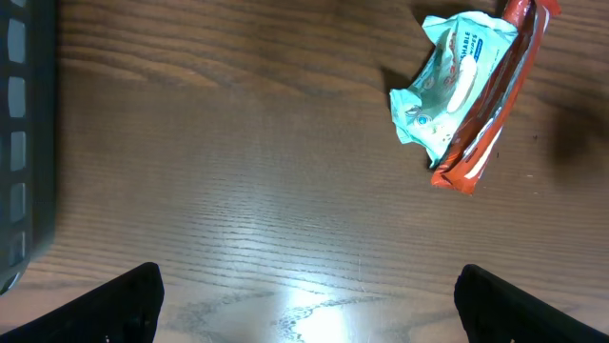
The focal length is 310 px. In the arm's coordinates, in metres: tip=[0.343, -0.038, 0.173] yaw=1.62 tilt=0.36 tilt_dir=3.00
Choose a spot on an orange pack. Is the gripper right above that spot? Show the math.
Orange pack: at (458, 174)
Where the gripper would land: (291, 188)
Offset right in the picture ≈ 0.140 m
Offset up in the picture ≈ 0.015 m
Picture right, in the arm's axes = (cos(yaw), sin(yaw)) = (cos(1.62), sin(1.62)) = (-0.049, 0.999)
Picture up, in the arm's axes = (-sin(yaw), cos(yaw)) = (-0.999, -0.049)
Move = offset right * picture right + offset up * picture up = 0.140 * (-0.049, 0.999) + 0.015 * (-0.999, -0.049) = (-0.022, 0.139) m
New position = tip + move = (0.343, -0.038) + (-0.022, 0.139) = (0.321, 0.101) m
Distance to move = sqrt((-0.022)^2 + 0.139^2) = 0.141 m
Lined up (within 0.02 m)? 0.141 >= 0.02, so no
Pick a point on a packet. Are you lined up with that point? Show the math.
Packet: at (472, 37)
Where the gripper would land: (291, 188)
Offset right in the picture ≈ 0.133 m
Offset up in the picture ≈ 0.121 m
Picture right, in the arm's axes = (cos(yaw), sin(yaw)) = (cos(1.62), sin(1.62)) = (-0.049, 0.999)
Picture up, in the arm's axes = (-sin(yaw), cos(yaw)) = (-0.999, -0.049)
Move = offset right * picture right + offset up * picture up = 0.133 * (-0.049, 0.999) + 0.121 * (-0.999, -0.049) = (-0.127, 0.127) m
New position = tip + move = (0.343, -0.038) + (-0.127, 0.127) = (0.216, 0.089) m
Distance to move = sqrt((-0.127)^2 + 0.127^2) = 0.180 m
Lined up (within 0.02 m)? 0.180 >= 0.02, so no
